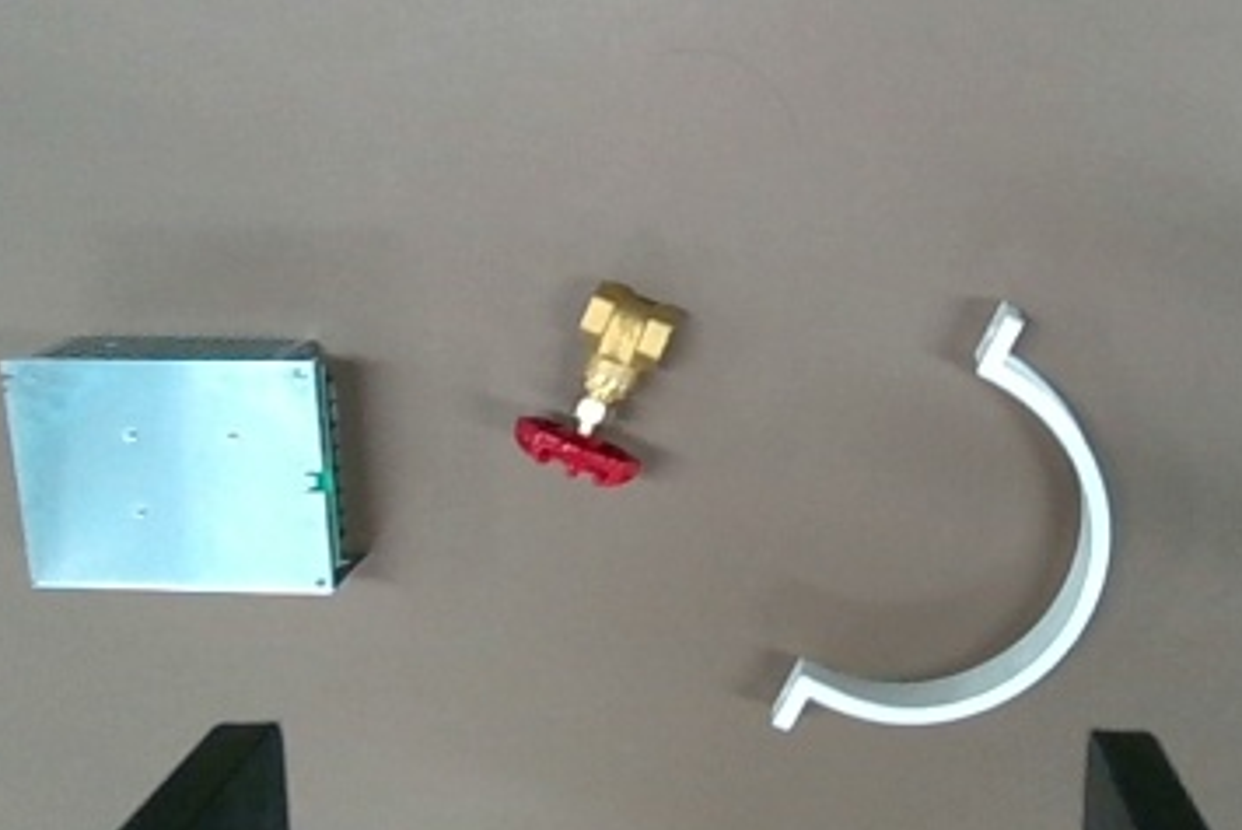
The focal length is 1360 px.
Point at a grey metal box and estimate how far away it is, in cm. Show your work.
Pixel: (173, 453)
Opposite edges: (15, 465), (337, 465)
Size in the image = 337 - 15 = 322 px
Actual size ≈ 13.5 cm
Distance = focal length · actual size / size in the image = 1360 · 13.5 / 322 = 57.0 cm
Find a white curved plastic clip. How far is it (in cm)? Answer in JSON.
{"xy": [1005, 677], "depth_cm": 55.4}
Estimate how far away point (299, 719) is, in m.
0.601
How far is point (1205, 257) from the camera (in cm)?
53.5
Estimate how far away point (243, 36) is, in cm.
54.0
